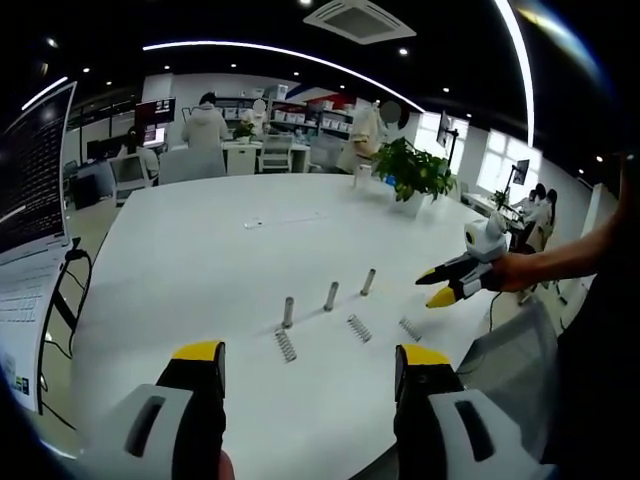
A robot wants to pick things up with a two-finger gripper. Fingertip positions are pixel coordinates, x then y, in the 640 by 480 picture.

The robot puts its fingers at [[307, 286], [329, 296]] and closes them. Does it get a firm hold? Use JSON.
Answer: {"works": false, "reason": "finger_hits_object"}

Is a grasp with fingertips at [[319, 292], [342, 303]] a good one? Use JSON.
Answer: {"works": true}

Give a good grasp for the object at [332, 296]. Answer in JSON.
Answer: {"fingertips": [[319, 304], [341, 289]]}

